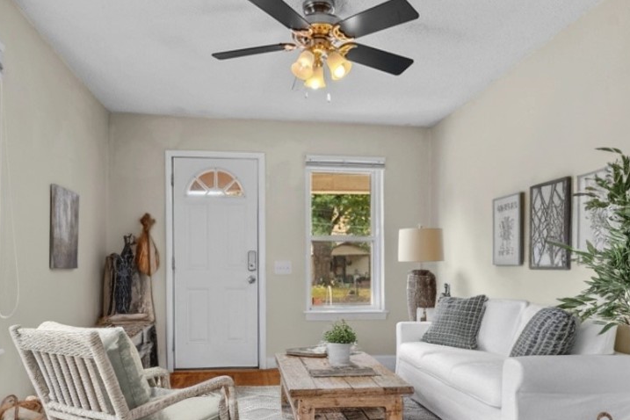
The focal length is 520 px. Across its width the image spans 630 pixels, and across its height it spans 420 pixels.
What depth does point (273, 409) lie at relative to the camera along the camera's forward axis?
3.69 m

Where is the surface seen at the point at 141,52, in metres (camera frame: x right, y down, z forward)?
(-1.22, -1.09, 3.72)

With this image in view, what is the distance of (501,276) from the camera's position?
13.6 ft

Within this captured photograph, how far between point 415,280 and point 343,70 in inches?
101

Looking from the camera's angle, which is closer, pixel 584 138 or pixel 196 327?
pixel 584 138

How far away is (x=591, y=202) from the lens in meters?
2.43

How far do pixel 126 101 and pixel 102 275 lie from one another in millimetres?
1616

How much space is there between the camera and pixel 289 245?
530 cm

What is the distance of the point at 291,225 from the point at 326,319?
1032 mm

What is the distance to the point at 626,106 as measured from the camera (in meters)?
2.88

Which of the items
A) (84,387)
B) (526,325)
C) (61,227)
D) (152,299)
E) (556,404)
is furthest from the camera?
(152,299)

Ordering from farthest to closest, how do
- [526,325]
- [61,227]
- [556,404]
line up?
[61,227] > [526,325] > [556,404]

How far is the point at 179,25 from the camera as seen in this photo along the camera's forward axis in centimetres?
331

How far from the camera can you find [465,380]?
2954 mm

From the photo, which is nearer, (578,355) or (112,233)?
(578,355)

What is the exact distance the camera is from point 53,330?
183 cm

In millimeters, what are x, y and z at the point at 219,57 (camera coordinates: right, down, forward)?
(-532, -832, 2952)

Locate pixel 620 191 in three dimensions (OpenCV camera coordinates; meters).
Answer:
(1.32, -0.07, 2.30)

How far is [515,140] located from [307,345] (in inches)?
109

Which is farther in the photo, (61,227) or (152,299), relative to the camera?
(152,299)

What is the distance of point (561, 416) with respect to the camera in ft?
8.26

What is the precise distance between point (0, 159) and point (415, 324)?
125 inches

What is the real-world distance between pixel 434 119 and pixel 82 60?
3324mm
